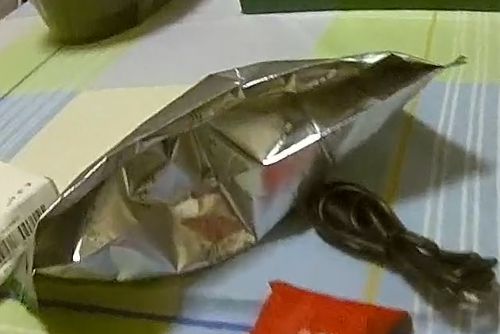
Point to the silver foil bag.

<231, 163>

